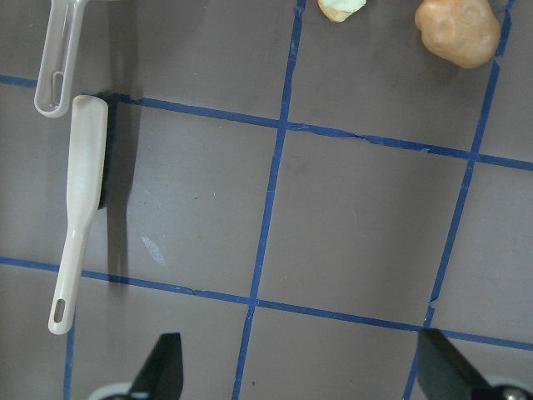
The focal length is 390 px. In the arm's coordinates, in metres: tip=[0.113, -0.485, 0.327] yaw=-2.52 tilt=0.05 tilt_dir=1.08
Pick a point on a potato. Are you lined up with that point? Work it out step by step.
Potato: pixel (458, 28)
Going straight down, the gripper lands at: (291, 209)
Gap right in the picture ≈ 0.176 m
Gap up in the picture ≈ 0.198 m
Picture right, in the arm's axes = (cos(yaw), sin(yaw)) = (cos(-2.52), sin(-2.52)) = (-0.813, -0.582)
Picture up, in the arm's axes = (-sin(yaw), cos(yaw)) = (0.582, -0.813)
Move = gap right × picture right + gap up × picture up = 0.176 × (-0.813, -0.582) + 0.198 × (0.582, -0.813) = (-0.028, -0.263) m
New position = tip + move = (0.113, -0.485) + (-0.028, -0.263) = (0.085, -0.748) m
Length of the move = √((-0.028)² + (-0.263)²) = 0.264 m
Lined up (within 0.02 m)? 0.264 ≥ 0.02, so no
